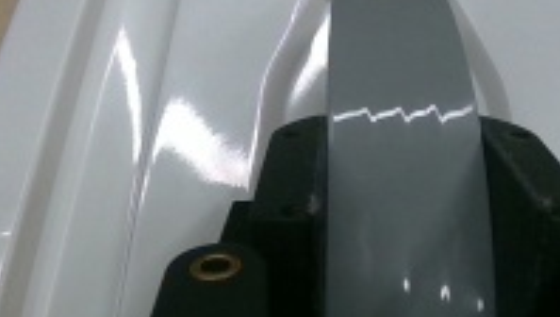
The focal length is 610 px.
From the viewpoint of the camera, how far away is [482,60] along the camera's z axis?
0.135 m

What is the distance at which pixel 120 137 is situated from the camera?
129 mm

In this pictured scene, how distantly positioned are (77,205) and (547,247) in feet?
0.276

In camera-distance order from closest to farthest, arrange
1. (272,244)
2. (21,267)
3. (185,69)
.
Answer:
(272,244) → (21,267) → (185,69)

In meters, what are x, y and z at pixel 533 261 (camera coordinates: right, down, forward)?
(0.030, 0.012, 0.071)

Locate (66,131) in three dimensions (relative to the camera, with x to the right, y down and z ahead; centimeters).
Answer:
(-4.2, -0.6, 12.7)

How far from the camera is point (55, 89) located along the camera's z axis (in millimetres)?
126

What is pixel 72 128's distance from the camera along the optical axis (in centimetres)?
12.8

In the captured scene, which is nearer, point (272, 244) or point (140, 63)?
point (272, 244)

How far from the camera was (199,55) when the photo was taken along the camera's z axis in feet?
0.458

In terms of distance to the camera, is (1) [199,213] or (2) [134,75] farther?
(2) [134,75]

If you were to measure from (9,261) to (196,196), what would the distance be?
1.28 inches

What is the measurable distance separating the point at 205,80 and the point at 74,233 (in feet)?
0.138

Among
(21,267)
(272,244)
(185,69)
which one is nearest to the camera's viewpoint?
(272,244)

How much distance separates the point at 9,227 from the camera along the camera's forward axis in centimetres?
10.5

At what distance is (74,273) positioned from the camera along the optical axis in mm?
107

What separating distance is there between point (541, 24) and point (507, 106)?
29mm

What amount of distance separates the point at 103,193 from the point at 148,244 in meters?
0.016

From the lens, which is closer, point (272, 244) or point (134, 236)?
point (272, 244)

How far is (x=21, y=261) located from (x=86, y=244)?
11 mm

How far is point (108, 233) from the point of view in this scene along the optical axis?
0.376 ft

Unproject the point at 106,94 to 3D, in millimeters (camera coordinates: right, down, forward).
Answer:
(-37, -14, 136)

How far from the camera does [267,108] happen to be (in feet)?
0.427
